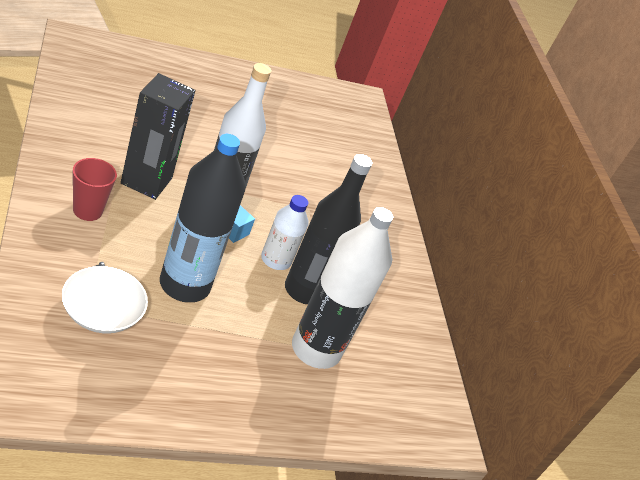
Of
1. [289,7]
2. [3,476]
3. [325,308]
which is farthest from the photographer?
[289,7]

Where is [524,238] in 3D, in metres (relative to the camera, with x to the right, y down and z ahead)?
(0.352, -0.003, 1.488)

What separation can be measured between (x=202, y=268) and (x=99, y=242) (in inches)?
8.18

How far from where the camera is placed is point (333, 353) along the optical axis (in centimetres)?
138.7

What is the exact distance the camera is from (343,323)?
4.375 ft

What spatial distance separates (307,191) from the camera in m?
1.72

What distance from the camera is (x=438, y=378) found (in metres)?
1.48

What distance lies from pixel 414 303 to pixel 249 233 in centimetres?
32.9

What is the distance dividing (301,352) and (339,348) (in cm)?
6.5

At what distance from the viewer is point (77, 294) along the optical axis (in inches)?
52.99

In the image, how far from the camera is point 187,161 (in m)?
1.67

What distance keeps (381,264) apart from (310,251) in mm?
198

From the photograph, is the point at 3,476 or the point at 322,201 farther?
the point at 3,476

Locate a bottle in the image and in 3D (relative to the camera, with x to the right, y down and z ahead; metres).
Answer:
[204,223], at (-0.174, -0.025, 1.299)

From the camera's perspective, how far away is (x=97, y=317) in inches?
52.65

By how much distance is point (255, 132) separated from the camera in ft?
4.85

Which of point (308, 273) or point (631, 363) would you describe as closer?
point (631, 363)

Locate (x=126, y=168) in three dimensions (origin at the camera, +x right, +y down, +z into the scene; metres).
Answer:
(-0.345, -0.128, 1.543)
